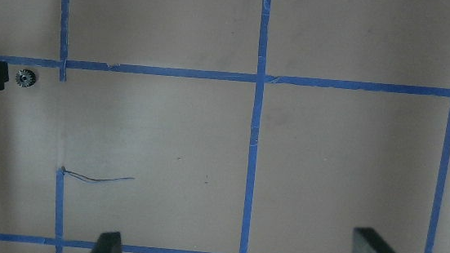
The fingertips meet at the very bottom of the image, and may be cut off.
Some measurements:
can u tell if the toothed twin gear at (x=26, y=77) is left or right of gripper left
